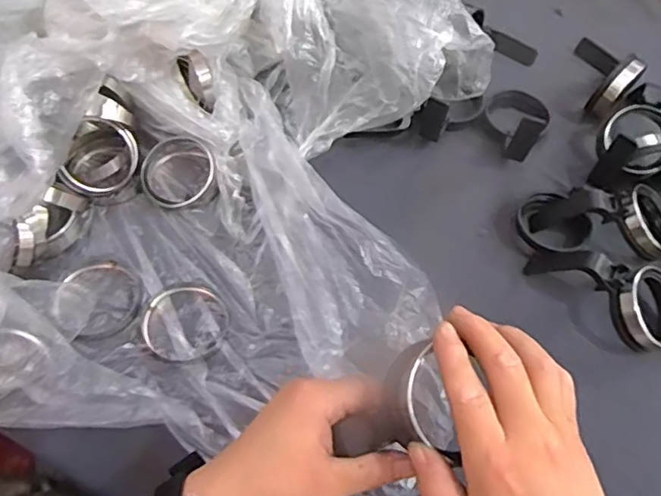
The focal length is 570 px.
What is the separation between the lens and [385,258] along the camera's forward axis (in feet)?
1.594

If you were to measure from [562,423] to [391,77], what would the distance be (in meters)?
0.335

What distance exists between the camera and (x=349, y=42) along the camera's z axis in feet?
1.860

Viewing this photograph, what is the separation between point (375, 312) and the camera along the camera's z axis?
1.600ft

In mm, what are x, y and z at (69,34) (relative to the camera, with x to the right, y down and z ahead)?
(-211, -172, 461)

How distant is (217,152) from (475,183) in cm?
26.4

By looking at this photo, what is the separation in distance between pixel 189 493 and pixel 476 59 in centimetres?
44.7

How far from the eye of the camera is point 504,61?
26.63 inches

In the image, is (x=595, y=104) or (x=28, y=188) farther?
(x=595, y=104)

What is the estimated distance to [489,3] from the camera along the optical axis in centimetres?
72.9

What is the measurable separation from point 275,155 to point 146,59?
5.65 inches

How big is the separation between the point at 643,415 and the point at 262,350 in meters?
0.319

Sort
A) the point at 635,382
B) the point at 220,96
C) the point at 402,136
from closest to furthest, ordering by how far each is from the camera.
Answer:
1. the point at 635,382
2. the point at 220,96
3. the point at 402,136

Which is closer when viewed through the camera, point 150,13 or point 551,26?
point 150,13

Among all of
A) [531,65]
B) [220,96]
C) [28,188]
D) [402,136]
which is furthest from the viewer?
[531,65]

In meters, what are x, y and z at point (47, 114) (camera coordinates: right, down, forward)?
(-0.219, -0.103, 0.440)

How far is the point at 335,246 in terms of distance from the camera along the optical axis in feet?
1.603

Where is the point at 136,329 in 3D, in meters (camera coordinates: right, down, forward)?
(-0.162, 0.068, 0.475)

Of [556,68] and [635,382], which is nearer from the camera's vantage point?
[635,382]

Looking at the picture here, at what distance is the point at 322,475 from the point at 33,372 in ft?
0.736

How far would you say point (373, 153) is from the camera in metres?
0.596

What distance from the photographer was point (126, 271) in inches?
19.71

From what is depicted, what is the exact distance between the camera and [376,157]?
0.594 m
